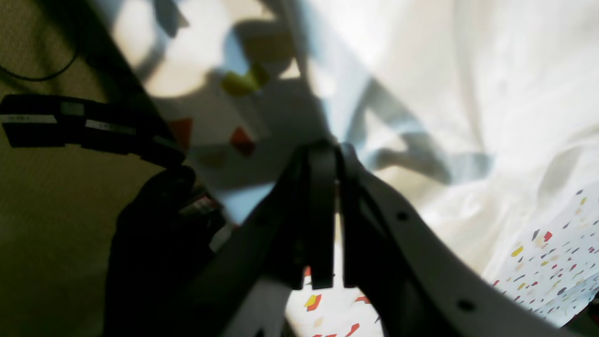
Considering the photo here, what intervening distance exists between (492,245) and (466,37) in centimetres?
14.7

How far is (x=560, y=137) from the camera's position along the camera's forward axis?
6.80 inches

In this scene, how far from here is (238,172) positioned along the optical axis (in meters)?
0.104

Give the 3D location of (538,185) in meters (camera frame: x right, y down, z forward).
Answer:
(0.146, 0.010, 0.191)

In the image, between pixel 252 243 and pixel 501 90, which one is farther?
pixel 501 90

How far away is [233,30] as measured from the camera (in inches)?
3.36

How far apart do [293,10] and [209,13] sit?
0.020 m

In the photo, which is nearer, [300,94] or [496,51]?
[300,94]

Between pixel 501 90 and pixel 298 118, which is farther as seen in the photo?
pixel 501 90

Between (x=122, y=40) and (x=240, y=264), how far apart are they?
0.056 meters

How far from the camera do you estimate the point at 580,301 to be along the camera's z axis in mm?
436

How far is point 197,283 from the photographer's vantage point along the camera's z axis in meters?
0.066

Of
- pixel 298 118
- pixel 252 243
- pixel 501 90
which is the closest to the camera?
pixel 252 243

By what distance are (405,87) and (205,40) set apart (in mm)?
68

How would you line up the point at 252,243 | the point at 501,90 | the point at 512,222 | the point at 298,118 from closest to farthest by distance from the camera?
the point at 252,243
the point at 298,118
the point at 501,90
the point at 512,222

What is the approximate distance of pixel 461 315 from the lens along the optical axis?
0.052 meters

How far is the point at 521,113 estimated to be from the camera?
150mm

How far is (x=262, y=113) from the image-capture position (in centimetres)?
9.5

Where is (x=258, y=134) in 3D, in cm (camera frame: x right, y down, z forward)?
(-1.1, -1.0, 9.8)

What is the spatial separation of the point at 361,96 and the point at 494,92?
2.73 inches

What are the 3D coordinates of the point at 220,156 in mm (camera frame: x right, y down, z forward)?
(-22, -3, 99)

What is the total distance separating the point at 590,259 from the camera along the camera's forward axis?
0.344 meters

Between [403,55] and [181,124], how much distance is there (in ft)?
0.237
